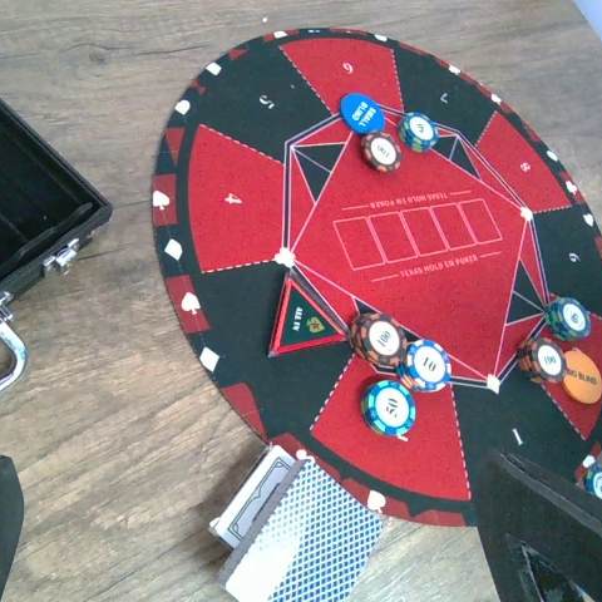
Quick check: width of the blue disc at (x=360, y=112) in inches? 1.9 inches.
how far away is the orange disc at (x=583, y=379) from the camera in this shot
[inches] 17.4 inches.
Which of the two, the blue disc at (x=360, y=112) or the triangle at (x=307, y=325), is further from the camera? The blue disc.
